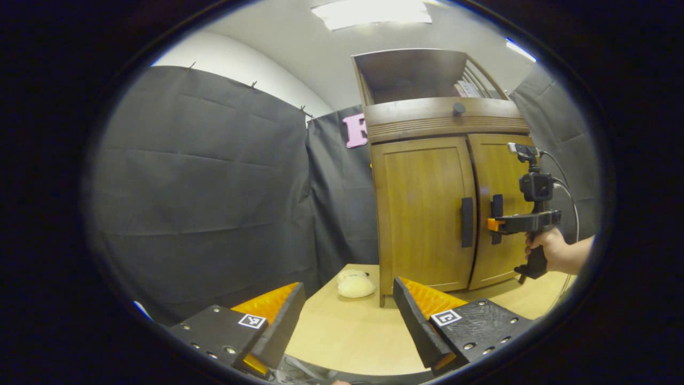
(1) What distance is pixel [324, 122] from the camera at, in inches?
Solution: 60.6 in
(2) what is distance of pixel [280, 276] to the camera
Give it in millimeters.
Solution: 916 mm
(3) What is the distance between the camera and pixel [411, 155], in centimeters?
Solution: 43.0 cm
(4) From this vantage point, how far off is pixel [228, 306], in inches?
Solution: 22.0 in
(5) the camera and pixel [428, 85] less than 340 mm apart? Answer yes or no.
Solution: No
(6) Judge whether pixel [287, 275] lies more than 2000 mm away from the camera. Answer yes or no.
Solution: No
